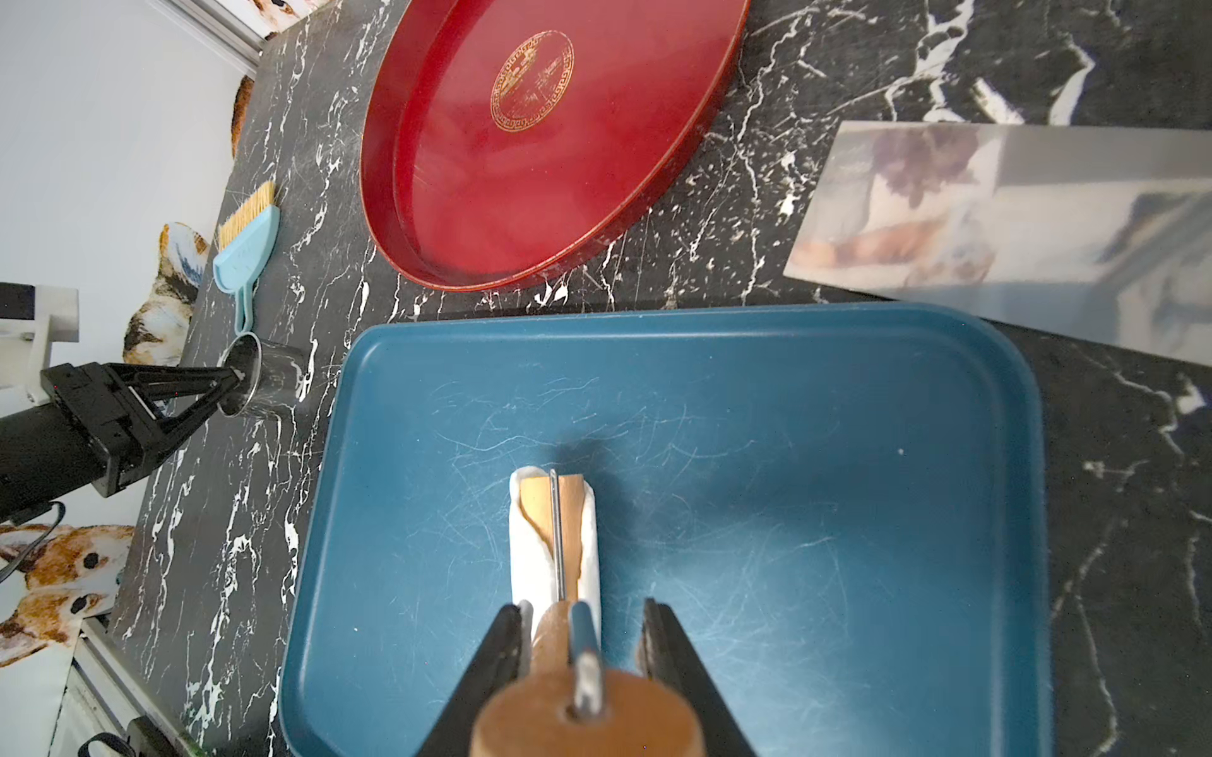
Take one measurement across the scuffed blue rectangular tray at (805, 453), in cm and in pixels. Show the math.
Physical size ≈ 38.9 cm
Edges: (310, 530), (1045, 530)
Size in the image = 1045 - 310 = 735 px
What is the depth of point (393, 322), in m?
0.323
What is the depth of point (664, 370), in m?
0.208
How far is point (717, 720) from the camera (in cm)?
6.1
